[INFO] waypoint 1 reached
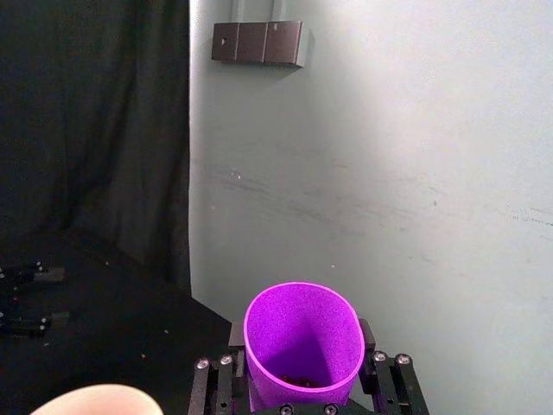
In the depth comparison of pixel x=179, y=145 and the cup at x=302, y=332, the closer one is the cup at x=302, y=332.
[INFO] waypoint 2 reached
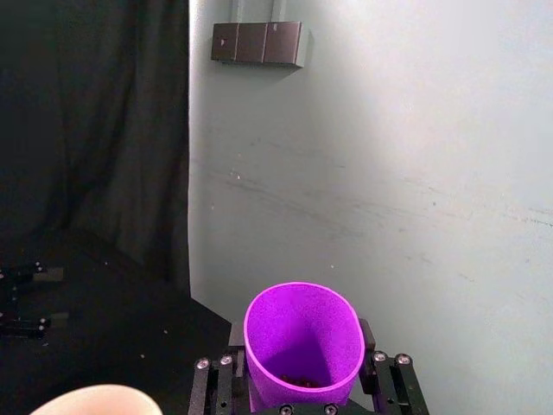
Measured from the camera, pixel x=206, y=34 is 0.89 m away.
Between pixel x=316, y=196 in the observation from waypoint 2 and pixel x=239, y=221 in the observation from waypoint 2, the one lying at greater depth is pixel x=239, y=221 in the observation from waypoint 2.
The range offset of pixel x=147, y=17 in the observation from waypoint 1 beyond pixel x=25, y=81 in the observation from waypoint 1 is 0.11 m.
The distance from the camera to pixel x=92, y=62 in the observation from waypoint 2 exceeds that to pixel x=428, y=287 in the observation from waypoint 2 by 0.12 m.
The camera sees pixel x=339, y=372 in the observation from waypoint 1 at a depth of 0.15 m.
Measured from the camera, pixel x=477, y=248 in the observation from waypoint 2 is 0.62 m away.
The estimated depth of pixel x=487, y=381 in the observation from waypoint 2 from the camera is 0.65 m.
